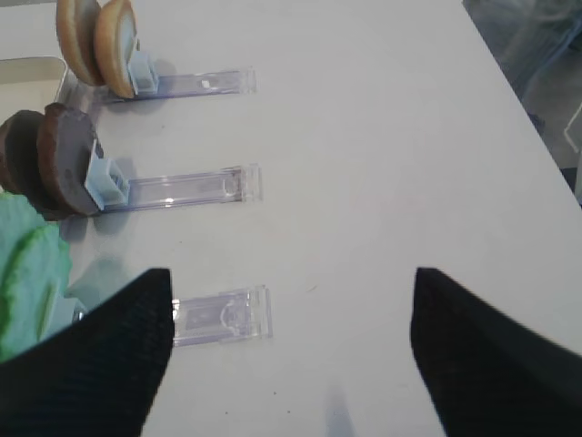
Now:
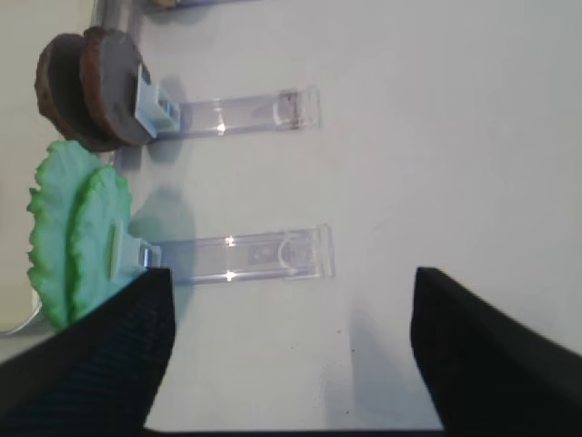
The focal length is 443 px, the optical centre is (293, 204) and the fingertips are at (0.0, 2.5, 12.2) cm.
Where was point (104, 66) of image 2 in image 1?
[60, 135]
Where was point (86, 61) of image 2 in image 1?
[44, 130]
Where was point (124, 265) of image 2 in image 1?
[55, 324]
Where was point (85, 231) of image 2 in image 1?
[21, 276]
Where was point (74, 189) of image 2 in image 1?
[17, 237]
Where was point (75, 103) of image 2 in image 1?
[27, 170]
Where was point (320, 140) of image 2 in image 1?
[261, 211]
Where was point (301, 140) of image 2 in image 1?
[243, 211]
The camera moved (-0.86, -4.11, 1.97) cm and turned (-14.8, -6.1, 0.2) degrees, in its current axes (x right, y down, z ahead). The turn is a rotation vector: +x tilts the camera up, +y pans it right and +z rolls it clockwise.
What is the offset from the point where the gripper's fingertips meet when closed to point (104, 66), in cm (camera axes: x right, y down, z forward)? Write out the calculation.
In image 1: (60, 135)
Lens distortion: small
With the camera's turn undone = (60, 135) rotated by (14.8, 6.1, -0.2) degrees = (102, 18)
Shift in y = 18 - 66 = -48 px
Pixels from centre = 18 - 204 = -186 px
Depth = (focal length × move down - pixels from centre × move ahead) / shift = (443 × (-4.11) - (-186) × 1.97) / (-48) = (-1820.73 - (-366.42)) / (-48) = -1454.31 / (-48) = 30.3 cm
Right of the camera = (x - centre x) × depth / focal length = (104 - 293) × 30.3 / 443 = -12.9 cm
Down from the camera = (y - centre y) × depth / focal length = (66 - 204) × 30.3 / 443 = -9.4 cm
Offset = (right, down, depth) - fingertips = (-12.9, -9.4, 30.3) - (0.0, 2.5, 12.2) = (-12.9, -11.9, 18.1) cm
If I closed now, would that point be between the fingertips? no
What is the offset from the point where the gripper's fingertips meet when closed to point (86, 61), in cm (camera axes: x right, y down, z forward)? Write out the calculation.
In image 1: (44, 130)
Lens distortion: small
With the camera's turn undone = (44, 130) rotated by (14.8, 6.1, -0.2) degrees = (86, 13)
Shift in y = 13 - 61 = -48 px
Pixels from centre = 13 - 204 = -191 px
Depth = (focal length × move down - pixels from centre × move ahead) / shift = (443 × (-4.11) - (-191) × 1.97) / (-48) = (-1820.73 - (-376.27)) / (-48) = -1444.46 / (-48) = 30.1 cm
Right of the camera = (x - centre x) × depth / focal length = (86 - 293) × 30.1 / 443 = -14.1 cm
Down from the camera = (y - centre y) × depth / focal length = (61 - 204) × 30.1 / 443 = -9.7 cm
Offset = (right, down, depth) - fingertips = (-14.1, -9.7, 30.1) - (0.0, 2.5, 12.2) = (-14.1, -12.2, 17.9) cm
If I closed now, would that point be between the fingertips? no
